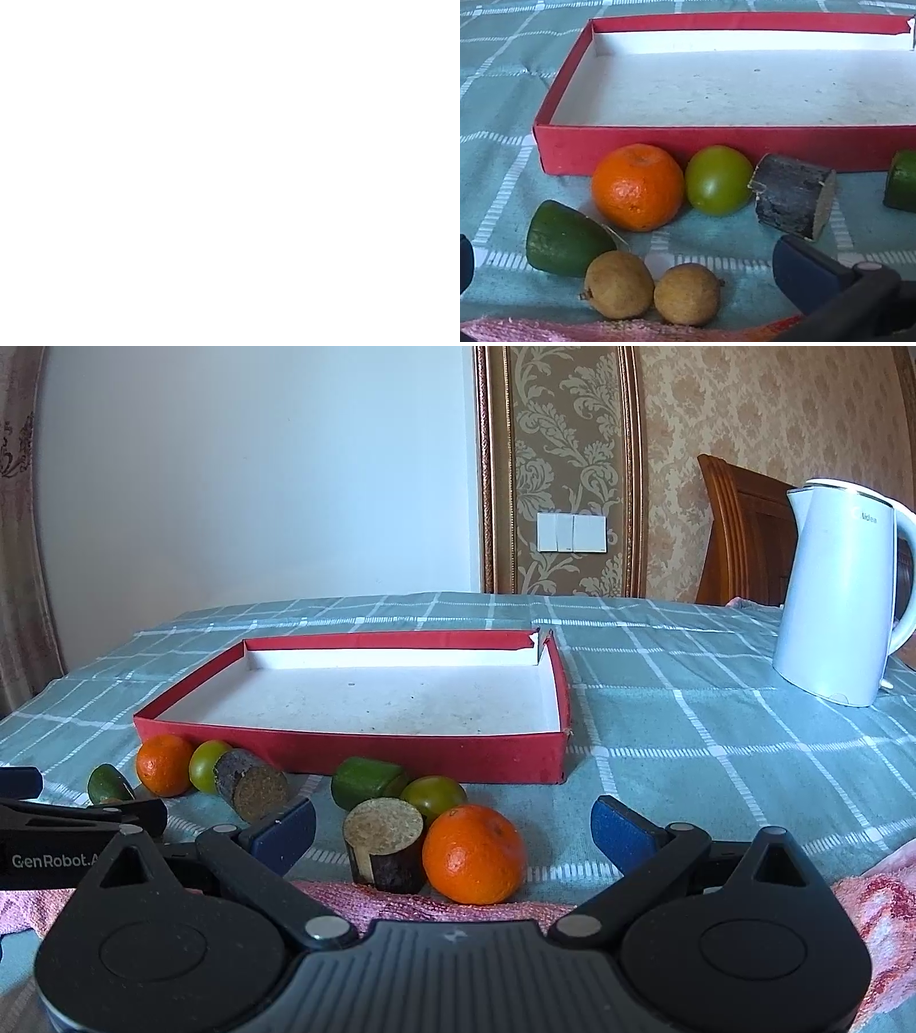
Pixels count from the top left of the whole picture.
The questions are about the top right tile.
The true width of the green tomato near (717, 179) is 3.1 centimetres.
The estimated distance from the red box near (776, 143) to the green tomato near (717, 179) is 4.2 centimetres.
